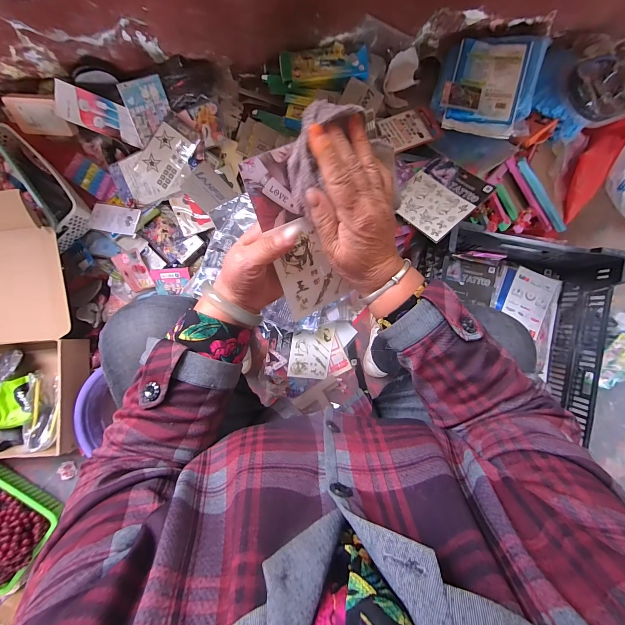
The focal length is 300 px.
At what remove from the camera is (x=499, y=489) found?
0.739 feet

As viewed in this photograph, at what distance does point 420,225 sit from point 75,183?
86.3 centimetres

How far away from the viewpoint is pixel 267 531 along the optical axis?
0.655ft

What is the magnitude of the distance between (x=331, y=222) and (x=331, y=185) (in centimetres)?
3.0

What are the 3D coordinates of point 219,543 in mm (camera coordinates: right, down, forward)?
(-65, 162, 209)

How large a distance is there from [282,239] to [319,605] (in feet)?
0.807

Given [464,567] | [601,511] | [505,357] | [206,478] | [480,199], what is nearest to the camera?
[464,567]

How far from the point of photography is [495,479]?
234 mm

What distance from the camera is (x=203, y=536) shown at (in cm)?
21.1

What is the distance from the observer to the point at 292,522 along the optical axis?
213mm

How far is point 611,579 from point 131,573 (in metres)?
0.255

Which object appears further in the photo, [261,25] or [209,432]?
[261,25]

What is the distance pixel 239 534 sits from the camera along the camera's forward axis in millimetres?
195

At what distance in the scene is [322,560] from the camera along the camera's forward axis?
0.567ft

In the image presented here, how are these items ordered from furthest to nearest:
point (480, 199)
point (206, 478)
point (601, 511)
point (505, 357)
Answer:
point (480, 199)
point (505, 357)
point (206, 478)
point (601, 511)

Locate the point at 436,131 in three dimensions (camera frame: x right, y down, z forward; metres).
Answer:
(0.306, -0.446, 0.733)

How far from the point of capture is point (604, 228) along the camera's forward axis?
84.8 centimetres

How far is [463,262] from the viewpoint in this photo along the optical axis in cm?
78.3

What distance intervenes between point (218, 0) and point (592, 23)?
88.7cm

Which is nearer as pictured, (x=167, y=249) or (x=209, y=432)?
(x=209, y=432)

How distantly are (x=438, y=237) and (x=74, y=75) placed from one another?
0.900 meters

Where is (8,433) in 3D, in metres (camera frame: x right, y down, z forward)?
(-0.785, 0.314, 0.770)
